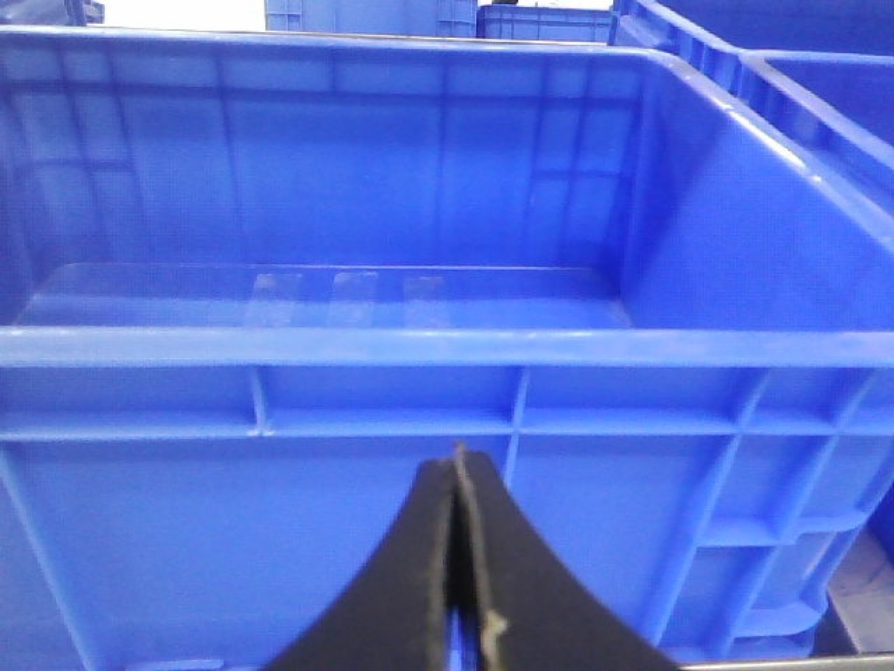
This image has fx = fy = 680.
Operator: left/right distance from the fingertips to the blue crate located at column 305, row 262
(in meters)
Robot: 0.099 left
Operator: How deep is the blue crate located at column 305, row 262 relative to the fingertips, in the gripper's pointing direction? (in meters)
Robot: 0.371
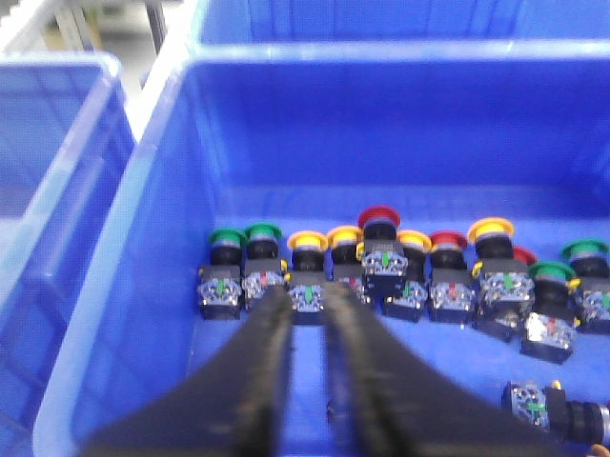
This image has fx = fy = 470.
Operator: left/right distance from the fingertips to the blue crate located at column 51, row 209
(in meters)
Robot: 0.149 left
Operator: How deep is the blue crate located at column 51, row 209 relative to the fingertips, in the gripper's pointing direction? (in meters)
Robot: 0.170
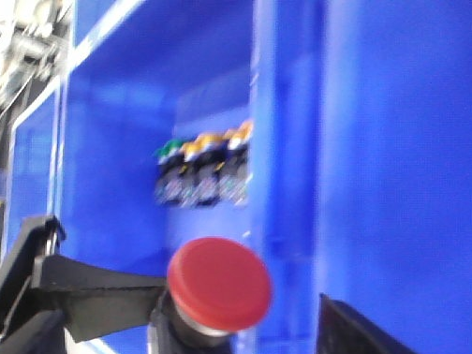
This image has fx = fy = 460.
Operator: left/right distance from the fingertips to the red-capped push button
(in meters)
Robot: 0.009 right
Operator: How deep is the red-capped push button relative to the fingertips, in the gripper's pointing direction? (in meters)
Robot: 0.027
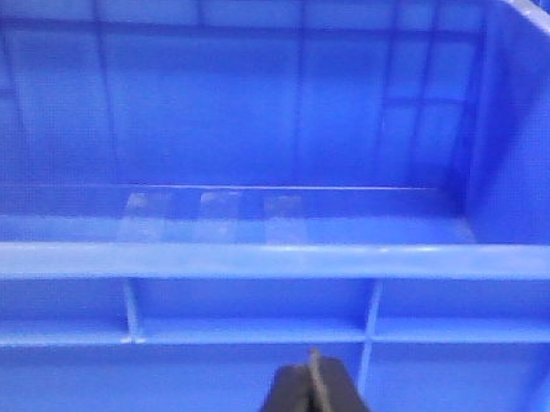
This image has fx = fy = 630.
Operator: left/right distance from the fingertips to the blue crate located at column 169, row 183
(in meters)
Robot: 0.101 left
Operator: How deep is the blue crate located at column 169, row 183 relative to the fingertips, in the gripper's pointing direction? (in meters)
Robot: 0.371
